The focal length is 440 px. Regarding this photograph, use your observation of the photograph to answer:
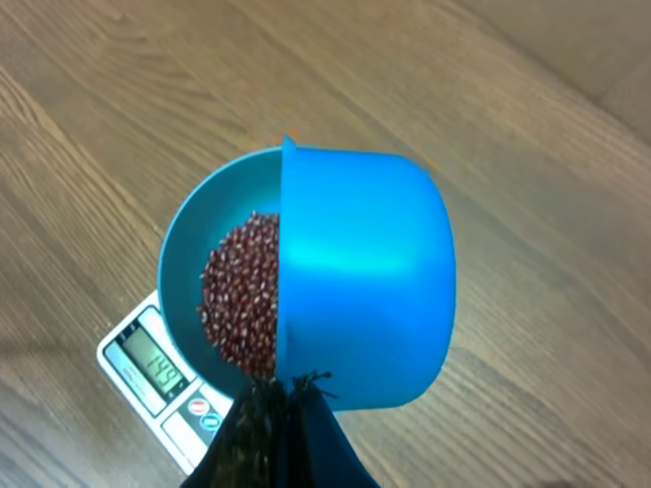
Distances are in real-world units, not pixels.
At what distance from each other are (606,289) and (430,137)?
0.197m

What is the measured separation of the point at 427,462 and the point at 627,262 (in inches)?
9.45

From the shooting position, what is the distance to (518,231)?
0.394 meters

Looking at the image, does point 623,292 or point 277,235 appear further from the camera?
point 623,292

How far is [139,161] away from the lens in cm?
38.8

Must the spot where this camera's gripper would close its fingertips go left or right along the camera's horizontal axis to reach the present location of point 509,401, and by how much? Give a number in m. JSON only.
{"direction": "right", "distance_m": 0.151}

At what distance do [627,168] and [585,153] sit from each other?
3.8 cm

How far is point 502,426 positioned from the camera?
0.351m

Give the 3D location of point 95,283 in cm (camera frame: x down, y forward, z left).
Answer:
(3.4, 35.7, 19.4)

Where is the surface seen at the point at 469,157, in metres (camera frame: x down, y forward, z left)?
(-0.078, 0.410, -0.130)

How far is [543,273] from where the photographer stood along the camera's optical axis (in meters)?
0.386

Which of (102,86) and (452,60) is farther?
(452,60)

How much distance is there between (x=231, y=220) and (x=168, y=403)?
0.146m

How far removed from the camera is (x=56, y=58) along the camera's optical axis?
1.350 ft

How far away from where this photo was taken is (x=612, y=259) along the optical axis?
1.289ft

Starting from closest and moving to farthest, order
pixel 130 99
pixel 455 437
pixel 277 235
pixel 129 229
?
pixel 277 235 → pixel 455 437 → pixel 129 229 → pixel 130 99

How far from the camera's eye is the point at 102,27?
423 mm

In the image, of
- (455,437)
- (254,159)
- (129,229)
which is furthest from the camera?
(129,229)

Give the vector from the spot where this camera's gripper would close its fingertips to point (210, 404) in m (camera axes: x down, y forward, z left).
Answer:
(0.085, 0.228, 0.078)

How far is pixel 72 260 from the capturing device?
36.0cm

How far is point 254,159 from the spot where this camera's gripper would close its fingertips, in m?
0.217

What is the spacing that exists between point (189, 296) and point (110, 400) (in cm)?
12.3

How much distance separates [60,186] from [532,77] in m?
0.455

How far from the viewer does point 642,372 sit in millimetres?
369

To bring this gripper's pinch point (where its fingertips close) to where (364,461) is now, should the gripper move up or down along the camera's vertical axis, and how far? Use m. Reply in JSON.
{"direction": "down", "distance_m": 0.131}

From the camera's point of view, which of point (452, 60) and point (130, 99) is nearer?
point (130, 99)

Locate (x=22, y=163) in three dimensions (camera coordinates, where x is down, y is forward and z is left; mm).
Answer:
(-74, 381, 279)
